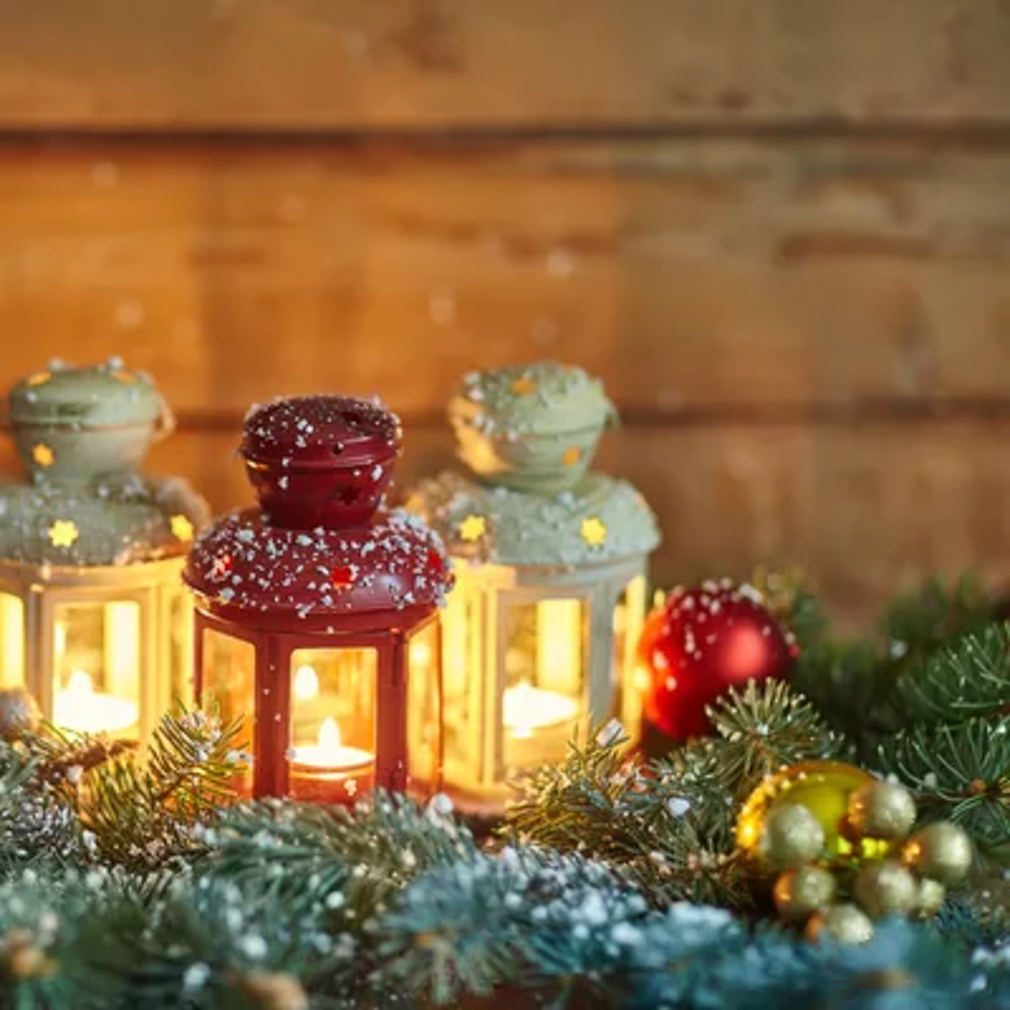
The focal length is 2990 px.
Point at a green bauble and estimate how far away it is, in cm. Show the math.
Pixel: (814, 799)
Endpoints: (746, 804), (887, 844)
Apparent span = sqrt((887 - 746)^2 + (844 - 804)^2) = 147 px
Real span: about 6.5 cm
Distance from the camera = focal length * real span / apparent span = 2990 * 6.5 / 147 = 132.2 cm
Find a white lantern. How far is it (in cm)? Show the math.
Pixel: (536, 576)
Endpoints: (501, 804), (541, 364)
Apparent span = sqrt((541 - 501)^2 + (804 - 364)^2) = 442 px
Real span: about 22.4 cm
Distance from the camera = focal length * real span / apparent span = 2990 * 22.4 / 442 = 151.5 cm
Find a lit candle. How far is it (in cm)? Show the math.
Pixel: (329, 768)
Endpoints: (291, 768), (372, 768)
Apparent span = 372 - 291 = 81 px
Real span: about 3.9 cm
Distance from the camera = focal length * real span / apparent span = 2990 * 3.9 / 81 = 144.0 cm
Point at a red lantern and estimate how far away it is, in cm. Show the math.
Pixel: (321, 604)
Endpoints: (311, 397), (332, 801)
Apparent span = sqrt((332 - 311)^2 + (801 - 397)^2) = 405 px
Real span: about 19.2 cm
Distance from the camera = focal length * real span / apparent span = 2990 * 19.2 / 405 = 141.7 cm
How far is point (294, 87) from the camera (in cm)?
175.1
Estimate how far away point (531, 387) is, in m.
1.504
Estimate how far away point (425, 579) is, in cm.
141.9
